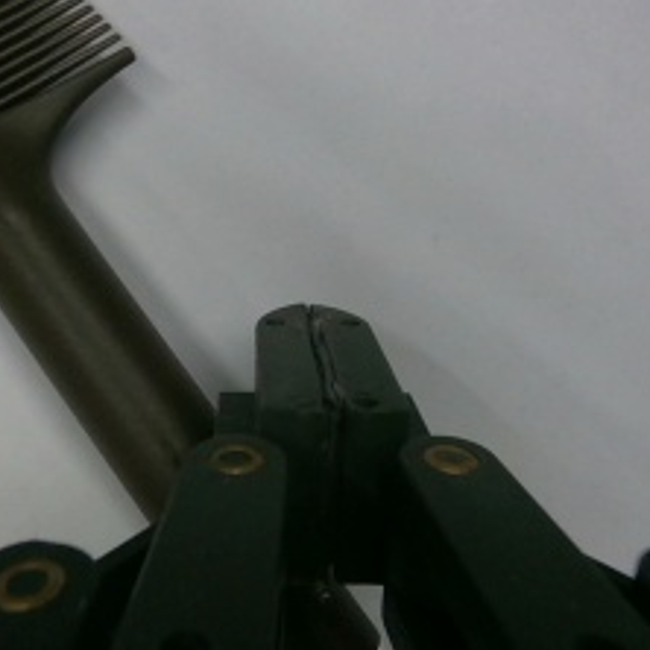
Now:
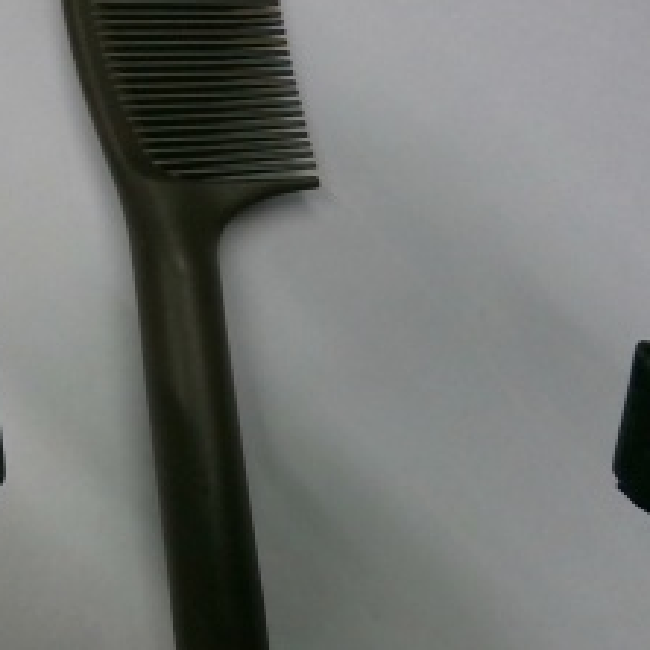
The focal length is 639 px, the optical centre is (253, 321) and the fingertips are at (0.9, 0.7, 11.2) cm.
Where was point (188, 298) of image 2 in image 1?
[41, 254]
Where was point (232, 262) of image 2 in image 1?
[76, 186]
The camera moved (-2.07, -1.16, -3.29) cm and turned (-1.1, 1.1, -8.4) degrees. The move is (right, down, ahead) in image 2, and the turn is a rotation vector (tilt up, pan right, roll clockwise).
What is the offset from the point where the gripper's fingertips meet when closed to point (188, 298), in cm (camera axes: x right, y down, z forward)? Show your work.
Same point in image 1: (41, 254)
Lens distortion: small
With the camera's turn undone = (41, 254) rotated by (1.1, -1.1, 8.4) degrees = (40, 210)
Shift in x = 40 - 188 = -148 px
Pixels from centre = 40 - 253 = -213 px
Depth = (focal length × move right - pixels from centre × move ahead) / shift = (639 × (-2.07) - (-213) × (-3.29)) / (-148) = (-1322.73 - 700.77) / (-148) = -2023.5 / (-148) = 13.7 cm
Right of the camera = (x - centre x) × depth / focal length = (188 - 253) × 13.7 / 639 = -1.4 cm
Down from the camera = (y - centre y) × depth / focal length = (298 - 321) × 13.7 / 639 = -0.5 cm
Offset = (right, down, depth) - fingertips = (-1.4, -0.5, 13.7) - (0.9, 0.7, 11.2) = (-2.3, -1.2, 2.5) cm
Would closing now pinch that exact spot? no
